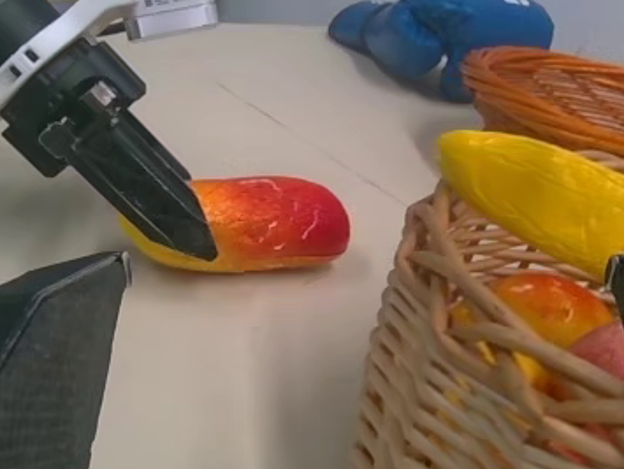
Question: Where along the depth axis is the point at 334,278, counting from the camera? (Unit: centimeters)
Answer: 36.8

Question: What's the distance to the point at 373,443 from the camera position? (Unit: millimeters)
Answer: 218

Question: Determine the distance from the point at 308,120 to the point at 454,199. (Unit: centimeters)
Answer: 34.8

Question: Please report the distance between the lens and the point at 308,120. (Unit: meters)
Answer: 0.576

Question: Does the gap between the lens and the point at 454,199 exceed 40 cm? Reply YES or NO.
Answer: NO

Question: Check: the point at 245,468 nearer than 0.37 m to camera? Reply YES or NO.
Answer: YES

